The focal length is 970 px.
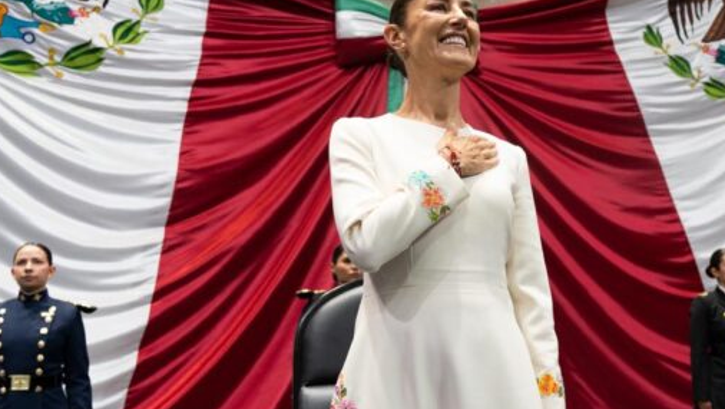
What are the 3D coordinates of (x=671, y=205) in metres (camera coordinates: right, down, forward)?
(1.47, 0.01, 4.50)

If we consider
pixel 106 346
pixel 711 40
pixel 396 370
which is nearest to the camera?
pixel 396 370

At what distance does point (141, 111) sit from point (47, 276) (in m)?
0.92

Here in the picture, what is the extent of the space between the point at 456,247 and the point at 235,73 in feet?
10.0

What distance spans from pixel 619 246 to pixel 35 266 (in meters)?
2.51

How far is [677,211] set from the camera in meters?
4.50

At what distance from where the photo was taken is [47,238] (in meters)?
3.77

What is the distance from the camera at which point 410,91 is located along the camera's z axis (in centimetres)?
133

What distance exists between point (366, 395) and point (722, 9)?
423 centimetres

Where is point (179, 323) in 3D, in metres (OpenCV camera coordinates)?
(-0.70, 0.46, 3.82)

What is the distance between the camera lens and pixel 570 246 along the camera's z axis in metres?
4.30

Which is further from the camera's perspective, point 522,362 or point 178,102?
point 178,102

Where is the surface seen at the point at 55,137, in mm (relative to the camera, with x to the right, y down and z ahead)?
(-1184, -262, 3832)

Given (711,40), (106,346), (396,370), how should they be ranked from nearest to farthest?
1. (396,370)
2. (106,346)
3. (711,40)

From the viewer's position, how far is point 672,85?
182 inches

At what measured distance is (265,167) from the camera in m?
4.04

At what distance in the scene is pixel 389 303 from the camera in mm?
1122

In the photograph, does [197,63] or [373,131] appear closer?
[373,131]

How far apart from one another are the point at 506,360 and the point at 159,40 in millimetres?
3225

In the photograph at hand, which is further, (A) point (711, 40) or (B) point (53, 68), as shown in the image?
(A) point (711, 40)

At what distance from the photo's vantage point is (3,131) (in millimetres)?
3757

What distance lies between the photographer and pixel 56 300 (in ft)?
10.7

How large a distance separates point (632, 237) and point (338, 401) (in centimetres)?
353
